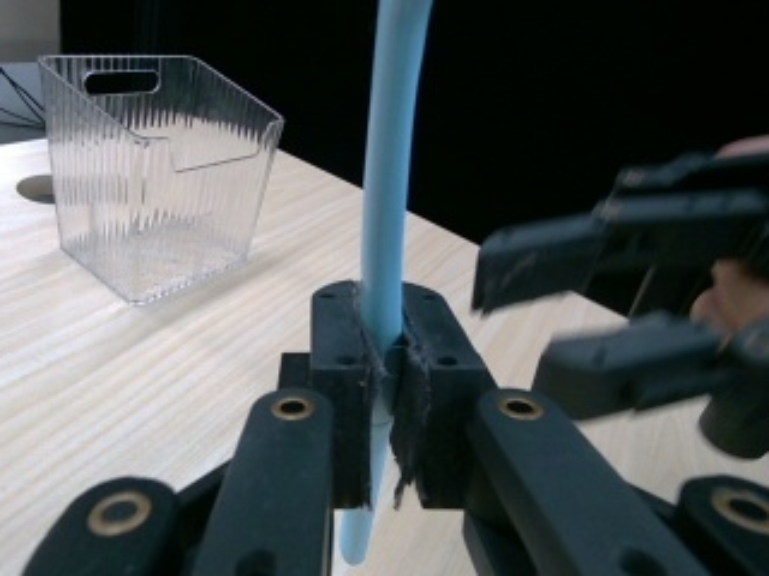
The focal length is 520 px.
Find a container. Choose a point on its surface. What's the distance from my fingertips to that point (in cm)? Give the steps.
Where the fingertips would meet: at (376, 322), depth ≈ 11.4 cm
Container: at (176, 195), depth ≈ 28.1 cm
Forward = object depth − fingertip depth = 28.1 − 11.4 = 16.7 cm
Right of the fingertips ≈ -9.3 cm
Down from the fingertips ≈ -5.7 cm
Total distance = √(forward² + right² + down²) = √(16.7² + (-9.3)² + (-5.7)²) = 19.9 cm
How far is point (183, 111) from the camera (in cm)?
35.8
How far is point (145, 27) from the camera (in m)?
1.152
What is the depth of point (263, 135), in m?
0.314
